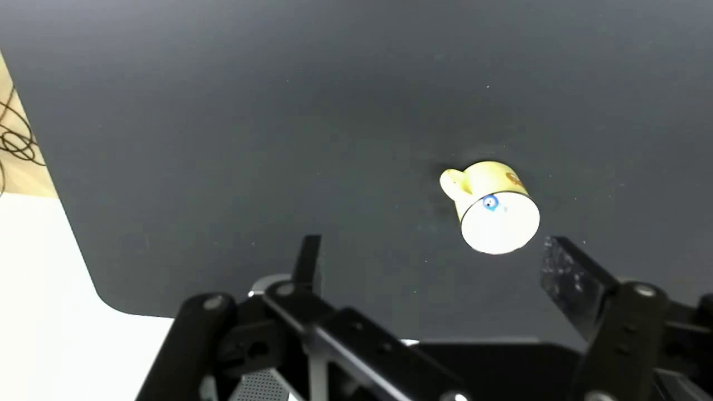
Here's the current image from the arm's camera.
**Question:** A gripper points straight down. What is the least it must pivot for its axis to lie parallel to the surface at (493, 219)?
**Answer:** around 78°

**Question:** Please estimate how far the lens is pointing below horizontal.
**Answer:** around 55°

